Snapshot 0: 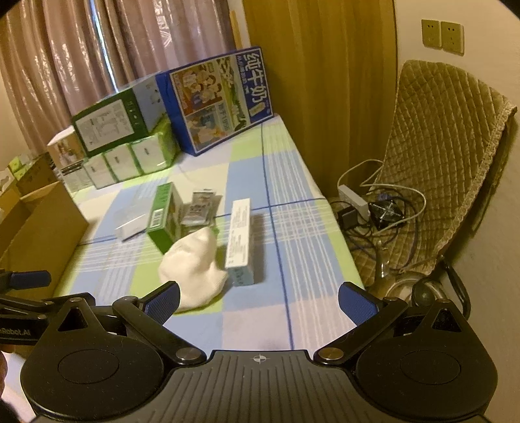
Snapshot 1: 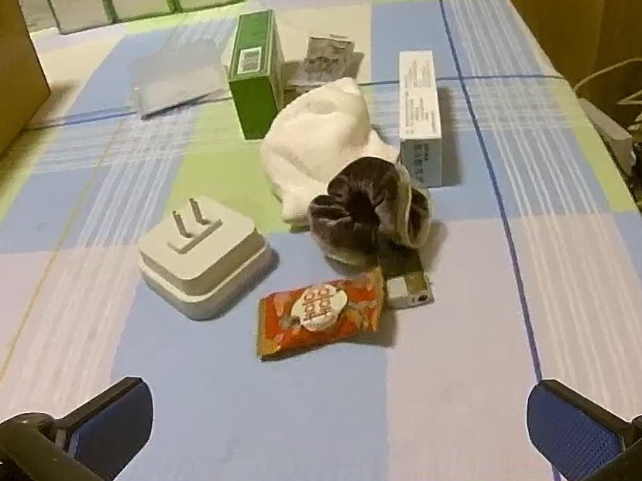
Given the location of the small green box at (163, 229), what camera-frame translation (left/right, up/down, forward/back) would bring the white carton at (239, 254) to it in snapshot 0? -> 112 mm left, 28 mm up, 41 mm forward
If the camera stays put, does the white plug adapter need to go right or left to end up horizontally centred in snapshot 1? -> right
